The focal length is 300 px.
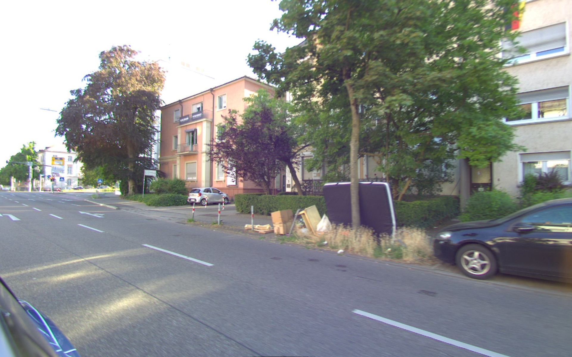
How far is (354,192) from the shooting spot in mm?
8009

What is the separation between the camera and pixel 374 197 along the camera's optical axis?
781 cm

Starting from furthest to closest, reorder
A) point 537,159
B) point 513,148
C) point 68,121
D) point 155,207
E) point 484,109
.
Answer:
point 68,121
point 155,207
point 537,159
point 484,109
point 513,148

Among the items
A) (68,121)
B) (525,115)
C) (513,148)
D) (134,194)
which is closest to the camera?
(513,148)

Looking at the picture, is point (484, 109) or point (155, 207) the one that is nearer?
point (484, 109)

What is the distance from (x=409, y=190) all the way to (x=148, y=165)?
1241 inches

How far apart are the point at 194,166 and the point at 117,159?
9.55 m

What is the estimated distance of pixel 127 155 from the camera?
35.0m

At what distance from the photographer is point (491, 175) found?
15.0m

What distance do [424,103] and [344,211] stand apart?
3805 millimetres

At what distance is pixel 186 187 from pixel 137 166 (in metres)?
6.81

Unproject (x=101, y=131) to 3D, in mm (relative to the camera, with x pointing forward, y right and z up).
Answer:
(29022, -17606, 4325)

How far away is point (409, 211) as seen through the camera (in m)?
10.1

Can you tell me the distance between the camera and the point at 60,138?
3225 centimetres

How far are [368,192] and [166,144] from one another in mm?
33915

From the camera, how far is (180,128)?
33.3 m

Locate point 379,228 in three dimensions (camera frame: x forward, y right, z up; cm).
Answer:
(794, 261, -134)

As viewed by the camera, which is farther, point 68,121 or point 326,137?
point 68,121

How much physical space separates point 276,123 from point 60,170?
60.6 metres

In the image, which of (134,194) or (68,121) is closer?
(68,121)

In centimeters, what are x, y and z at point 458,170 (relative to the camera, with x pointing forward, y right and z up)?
(1522, 907, 36)

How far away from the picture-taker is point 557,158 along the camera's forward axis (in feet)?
42.1

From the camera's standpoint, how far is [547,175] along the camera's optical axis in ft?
42.6
